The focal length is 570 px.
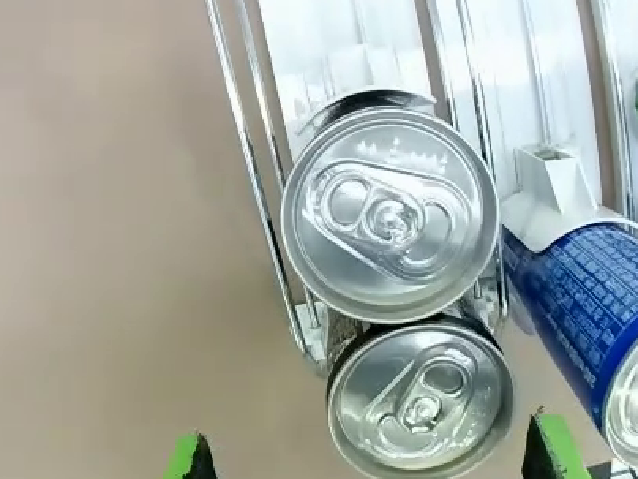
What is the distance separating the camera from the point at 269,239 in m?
0.263

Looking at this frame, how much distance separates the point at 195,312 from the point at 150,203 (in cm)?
5.8

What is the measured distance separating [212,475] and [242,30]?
0.181 metres

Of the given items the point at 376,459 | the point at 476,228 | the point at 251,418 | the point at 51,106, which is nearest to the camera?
the point at 476,228

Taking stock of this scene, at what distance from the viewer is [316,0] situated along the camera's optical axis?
0.228 m

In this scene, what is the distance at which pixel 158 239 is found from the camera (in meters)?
0.268

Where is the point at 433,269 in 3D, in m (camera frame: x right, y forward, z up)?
(0.027, 0.135, -0.007)

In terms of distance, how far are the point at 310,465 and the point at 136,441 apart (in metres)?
0.101

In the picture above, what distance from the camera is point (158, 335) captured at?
283mm

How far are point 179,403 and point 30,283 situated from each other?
4.06 inches

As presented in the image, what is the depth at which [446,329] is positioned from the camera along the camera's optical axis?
0.462 feet

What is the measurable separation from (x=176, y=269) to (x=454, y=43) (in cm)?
16.6

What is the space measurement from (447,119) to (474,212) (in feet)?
0.397

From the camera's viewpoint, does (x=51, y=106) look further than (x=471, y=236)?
Yes

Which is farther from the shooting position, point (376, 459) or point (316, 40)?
point (316, 40)

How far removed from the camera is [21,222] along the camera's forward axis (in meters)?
0.268

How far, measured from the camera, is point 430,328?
0.461 ft

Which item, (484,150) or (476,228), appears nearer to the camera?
(476,228)

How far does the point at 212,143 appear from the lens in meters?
0.254

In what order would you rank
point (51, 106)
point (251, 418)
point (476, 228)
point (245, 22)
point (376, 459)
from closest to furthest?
1. point (476, 228)
2. point (376, 459)
3. point (245, 22)
4. point (51, 106)
5. point (251, 418)

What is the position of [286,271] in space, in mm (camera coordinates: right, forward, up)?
(-15, 271, -15)

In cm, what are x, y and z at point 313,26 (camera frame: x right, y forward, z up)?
(-0.2, 23.1, 9.0)

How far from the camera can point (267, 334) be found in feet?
0.920
